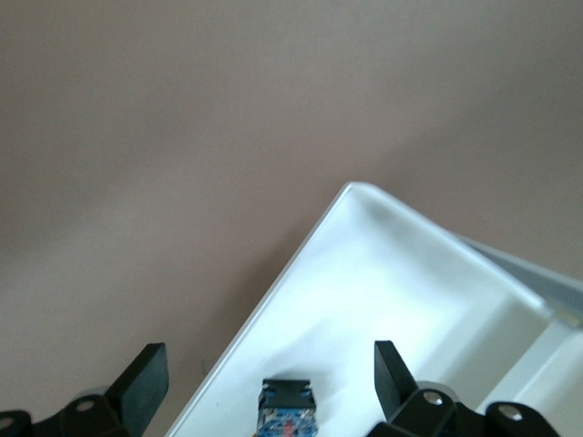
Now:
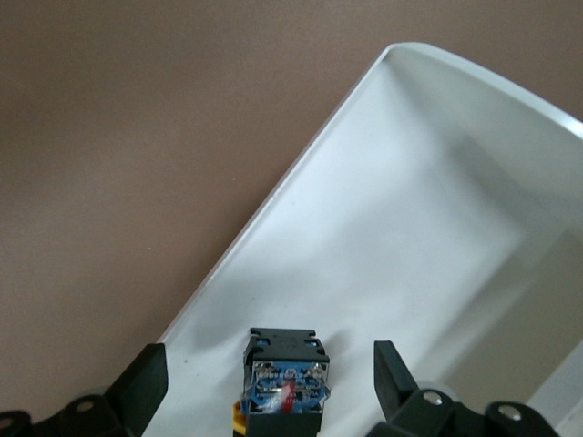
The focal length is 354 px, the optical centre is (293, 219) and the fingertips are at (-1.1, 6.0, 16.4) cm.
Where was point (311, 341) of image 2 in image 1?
[306, 391]
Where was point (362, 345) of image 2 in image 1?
[345, 390]
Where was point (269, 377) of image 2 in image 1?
[273, 419]
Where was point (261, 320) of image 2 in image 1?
[271, 373]
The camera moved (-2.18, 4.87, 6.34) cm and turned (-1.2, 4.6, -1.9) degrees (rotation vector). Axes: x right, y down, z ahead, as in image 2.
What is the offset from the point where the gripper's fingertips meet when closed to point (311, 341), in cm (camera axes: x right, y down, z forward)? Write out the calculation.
In image 1: (306, 391)
Lens distortion: small
With the camera's turn undone = (306, 391) rotated by (1.2, -4.6, 1.9) degrees = (272, 382)
Disparity in y = 382 - 341 = 41 px
Pixels from centre = 382 - 219 = 163 px
Depth = (focal length × move down - pixels from centre × move ahead) / disparity = (354 × 4.87 - 163 × 6.34) / 41 = (1723.98 - 1033.42) / 41 = 690.56 / 41 = 16.8 cm
Right of the camera = (x - centre x) × depth / focal length = (311 - 293) × 16.8 / 354 = 0.9 cm
Down from the camera = (y - centre y) × depth / focal length = (341 - 219) × 16.8 / 354 = 5.8 cm
Offset = (right, down, depth) - fingertips = (0.9, 5.8, 16.8) - (-1.1, 6.0, 16.4) = (2.0, -0.2, 0.4) cm
Between the fingers? yes
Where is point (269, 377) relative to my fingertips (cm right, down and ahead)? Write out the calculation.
In image 1: (273, 419)
Lens distortion: small
With the camera's turn undone = (273, 419) rotated by (1.2, -4.6, 1.9) degrees = (238, 410)
Disparity in y = 410 - 377 = 33 px
Pixels from centre = 410 - 219 = 191 px
Depth = (focal length × move down - pixels from centre × move ahead) / disparity = (354 × 4.87 - 191 × 6.34) / 33 = (1723.98 - 1210.94) / 33 = 513.04 / 33 = 15.5 cm
Right of the camera = (x - centre x) × depth / focal length = (269 - 293) × 15.5 / 354 = -1.1 cm
Down from the camera = (y - centre y) × depth / focal length = (377 - 219) × 15.5 / 354 = 6.9 cm
Offset = (right, down, depth) - fingertips = (-1.1, 6.9, 15.5) - (-1.1, 6.0, 16.4) = (0.0, 0.9, -0.9) cm
Between the fingers? yes
